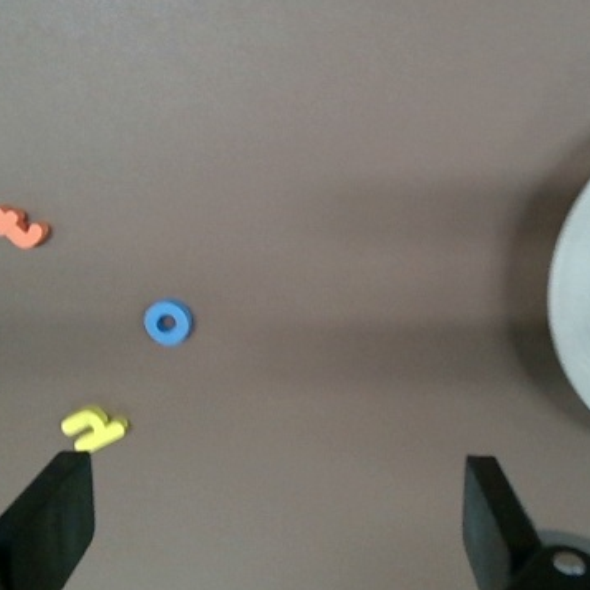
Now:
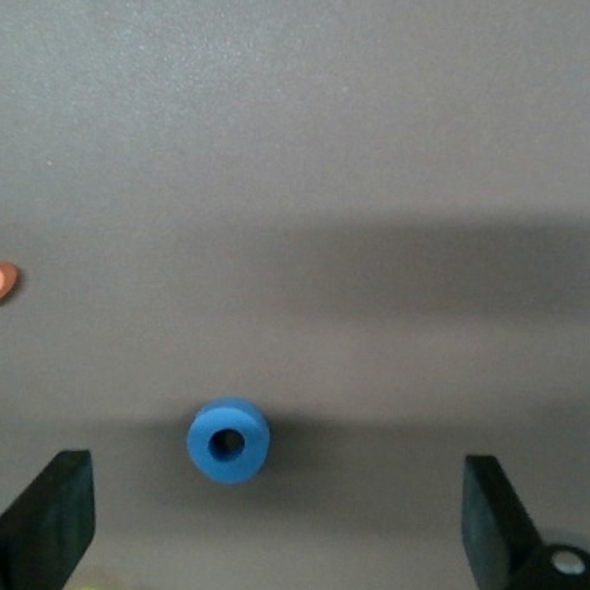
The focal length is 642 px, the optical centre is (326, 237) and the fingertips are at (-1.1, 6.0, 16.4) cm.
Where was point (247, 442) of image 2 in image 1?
[177, 323]
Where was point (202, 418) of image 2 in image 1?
[153, 308]
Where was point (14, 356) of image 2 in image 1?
[48, 274]
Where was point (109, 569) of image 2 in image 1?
[103, 394]
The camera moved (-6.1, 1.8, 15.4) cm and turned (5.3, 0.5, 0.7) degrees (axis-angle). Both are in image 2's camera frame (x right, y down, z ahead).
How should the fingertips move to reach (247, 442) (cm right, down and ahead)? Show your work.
Same point in image 1: (177, 323)
Lens distortion: small
With the camera's turn undone = (177, 323) rotated by (-5.3, -0.5, -0.7) degrees = (170, 387)
Shift in x = 170 - 247 = -77 px
Pixels from centre = 170 - 326 = -156 px
Depth = (focal length * move right - pixels from centre * move ahead) / shift = (642 * (-6.1) - (-156) * 15.4) / (-77) = (-3916.2 - (-2402.4)) / (-77) = -1513.8 / (-77) = 19.7 cm
Right of the camera = (x - centre x) * depth / focal length = (247 - 326) * 19.7 / 642 = -2.4 cm
Down from the camera = (y - centre y) * depth / focal length = (442 - 237) * 19.7 / 642 = 6.3 cm
Offset = (right, down, depth) - fingertips = (-2.4, 6.3, 19.7) - (-1.1, 6.0, 16.4) = (-1.3, 0.3, 3.3) cm
Would closing now pinch that exact spot? no
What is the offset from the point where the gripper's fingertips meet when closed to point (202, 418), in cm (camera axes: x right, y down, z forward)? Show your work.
Same point in image 1: (153, 308)
Lens distortion: small
With the camera's turn undone = (153, 308) rotated by (-5.3, -0.5, -0.7) degrees = (146, 371)
Shift in x = 146 - 202 = -56 px
Pixels from centre = 146 - 326 = -180 px
Depth = (focal length * move right - pixels from centre * move ahead) / shift = (642 * (-6.1) - (-180) * 15.4) / (-56) = (-3916.2 - (-2772)) / (-56) = -1144.2 / (-56) = 20.4 cm
Right of the camera = (x - centre x) * depth / focal length = (202 - 326) * 20.4 / 642 = -3.9 cm
Down from the camera = (y - centre y) * depth / focal length = (418 - 237) * 20.4 / 642 = 5.8 cm
Offset = (right, down, depth) - fingertips = (-3.9, 5.8, 20.4) - (-1.1, 6.0, 16.4) = (-2.8, -0.2, 4.0) cm
Would closing now pinch that exact spot? no
